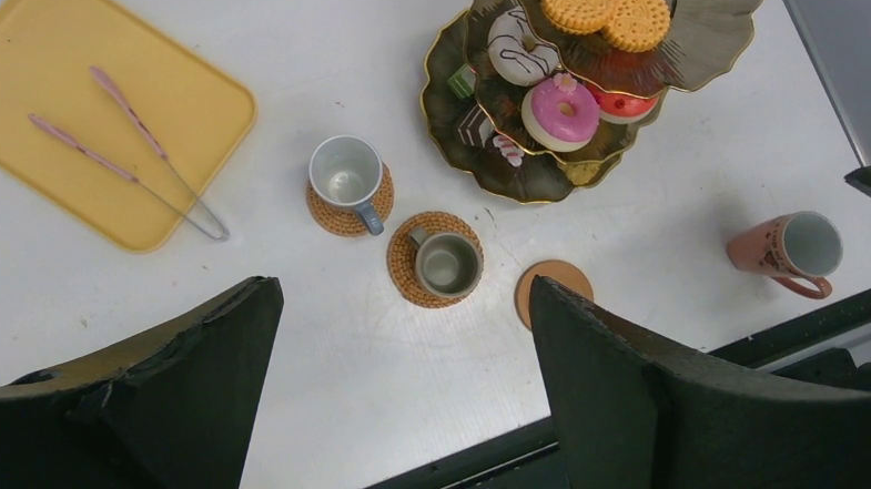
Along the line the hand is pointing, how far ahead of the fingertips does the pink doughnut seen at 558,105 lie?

The pink doughnut seen at 558,105 is 10.8 in ahead.

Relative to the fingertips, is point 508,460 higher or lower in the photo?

In the photo, point 508,460 appears lower than the fingertips.

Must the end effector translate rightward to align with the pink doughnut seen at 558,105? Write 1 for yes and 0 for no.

1

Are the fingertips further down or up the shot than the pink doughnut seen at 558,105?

The fingertips are further down in the shot.

